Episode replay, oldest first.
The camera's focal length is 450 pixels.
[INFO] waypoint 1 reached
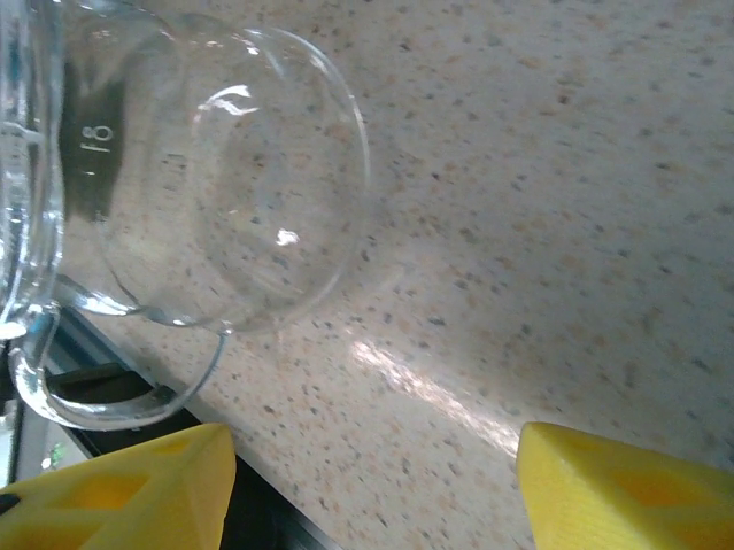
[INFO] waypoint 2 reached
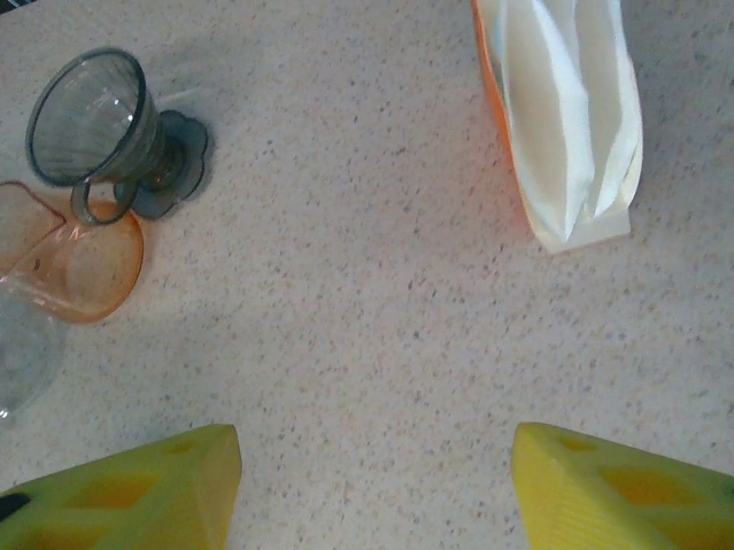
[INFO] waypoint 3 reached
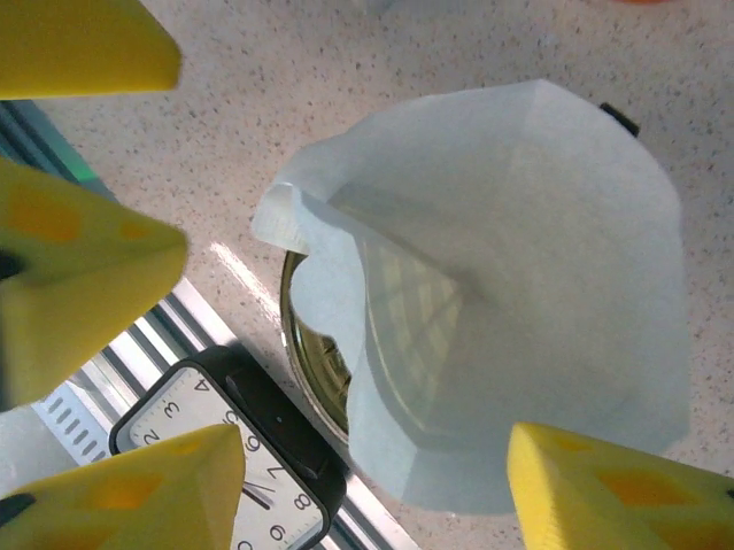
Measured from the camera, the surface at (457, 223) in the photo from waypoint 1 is 13.6 cm away.
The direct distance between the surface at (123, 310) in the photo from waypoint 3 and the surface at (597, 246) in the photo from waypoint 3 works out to 11.6 cm.
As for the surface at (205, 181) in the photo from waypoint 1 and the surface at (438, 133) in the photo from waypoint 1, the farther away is the surface at (205, 181) in the photo from waypoint 1.
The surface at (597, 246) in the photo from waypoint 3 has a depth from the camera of 12.2 cm.
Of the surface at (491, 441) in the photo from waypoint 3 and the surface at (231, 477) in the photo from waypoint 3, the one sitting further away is the surface at (491, 441) in the photo from waypoint 3.
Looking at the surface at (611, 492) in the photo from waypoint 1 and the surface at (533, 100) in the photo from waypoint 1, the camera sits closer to the surface at (611, 492) in the photo from waypoint 1.
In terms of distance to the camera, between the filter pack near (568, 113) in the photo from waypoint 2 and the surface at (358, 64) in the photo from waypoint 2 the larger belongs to the surface at (358, 64) in the photo from waypoint 2.
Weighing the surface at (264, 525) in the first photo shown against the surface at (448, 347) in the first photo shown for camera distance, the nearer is the surface at (448, 347) in the first photo shown.
